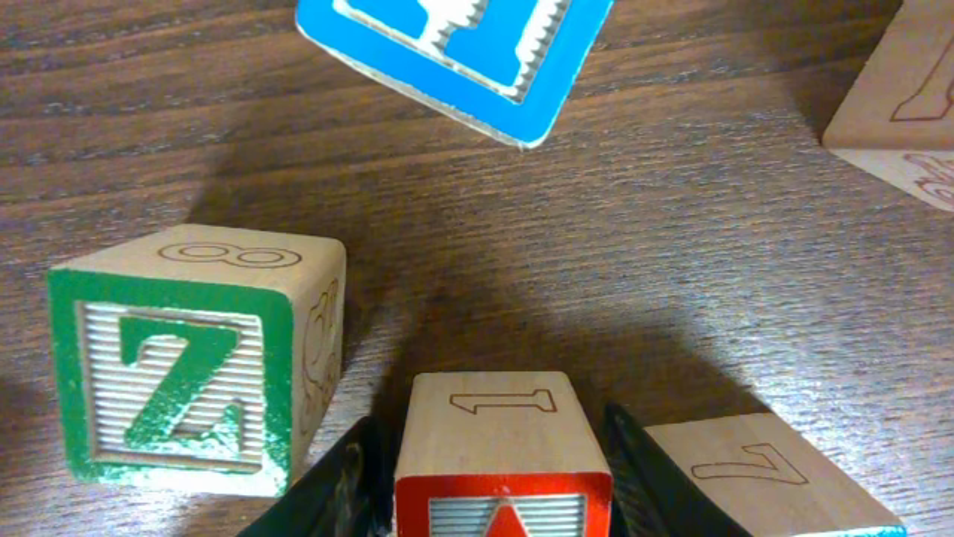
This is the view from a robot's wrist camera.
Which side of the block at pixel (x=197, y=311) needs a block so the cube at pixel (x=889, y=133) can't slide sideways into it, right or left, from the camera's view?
Right

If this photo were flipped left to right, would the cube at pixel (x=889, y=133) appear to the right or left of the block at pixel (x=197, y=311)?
Left

